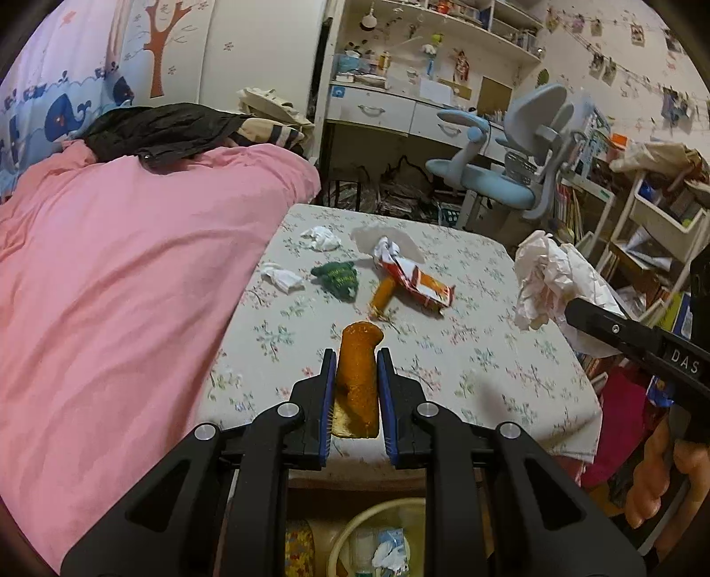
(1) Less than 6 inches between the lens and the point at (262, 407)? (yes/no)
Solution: No
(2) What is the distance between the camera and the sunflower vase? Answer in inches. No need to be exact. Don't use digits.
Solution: No sunflower vase in view
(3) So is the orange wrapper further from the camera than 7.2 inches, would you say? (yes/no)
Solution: No
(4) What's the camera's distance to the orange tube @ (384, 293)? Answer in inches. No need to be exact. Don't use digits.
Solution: Fourteen inches
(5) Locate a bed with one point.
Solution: (510, 355)
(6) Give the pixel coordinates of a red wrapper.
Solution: (422, 284)
